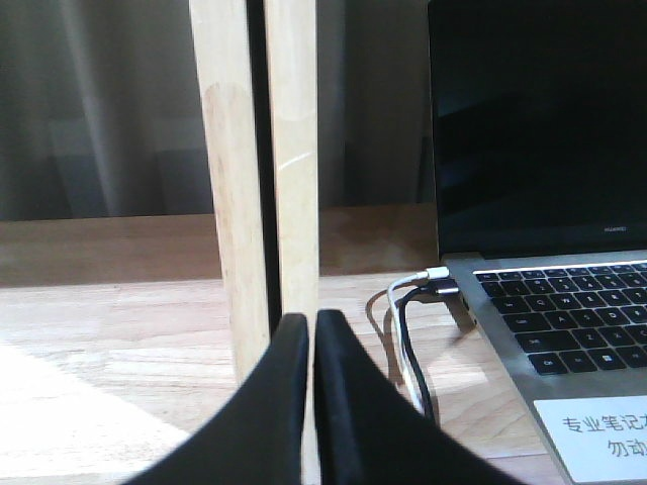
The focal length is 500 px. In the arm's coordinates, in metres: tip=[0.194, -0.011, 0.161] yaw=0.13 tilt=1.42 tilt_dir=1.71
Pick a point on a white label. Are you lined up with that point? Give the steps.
White label: at (598, 433)
Going straight down, the gripper lands: below the picture
Error right in the picture ≈ 0.152 m
Error up in the picture ≈ 0.082 m
Picture right, in the arm's axes = (cos(yaw), sin(yaw)) = (cos(0.13), sin(0.13)) = (0.992, 0.130)
Picture up, in the arm's axes = (-sin(yaw), cos(yaw)) = (-0.130, 0.992)
Move = error right * picture right + error up * picture up = 0.152 * (0.992, 0.130) + 0.082 * (-0.130, 0.992) = (0.140, 0.101) m
New position = tip + move = (0.194, -0.011) + (0.140, 0.101) = (0.334, 0.090) m
Distance to move = sqrt(0.140^2 + 0.101^2) = 0.173 m
Lined up (within 0.02 m)? 0.173 >= 0.02, so no
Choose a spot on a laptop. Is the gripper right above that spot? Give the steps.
Laptop: at (540, 80)
Going straight down, the gripper lands: below the picture
Error right in the picture ≈ 0.191 m
Error up in the picture ≈ 0.323 m
Picture right, in the arm's axes = (cos(yaw), sin(yaw)) = (cos(0.13), sin(0.13)) = (0.992, 0.130)
Picture up, in the arm's axes = (-sin(yaw), cos(yaw)) = (-0.130, 0.992)
Move = error right * picture right + error up * picture up = 0.191 * (0.992, 0.130) + 0.323 * (-0.130, 0.992) = (0.147, 0.345) m
New position = tip + move = (0.194, -0.011) + (0.147, 0.345) = (0.341, 0.334) m
Distance to move = sqrt(0.147^2 + 0.345^2) = 0.375 m
Lined up (within 0.02 m)? 0.375 >= 0.02, so no
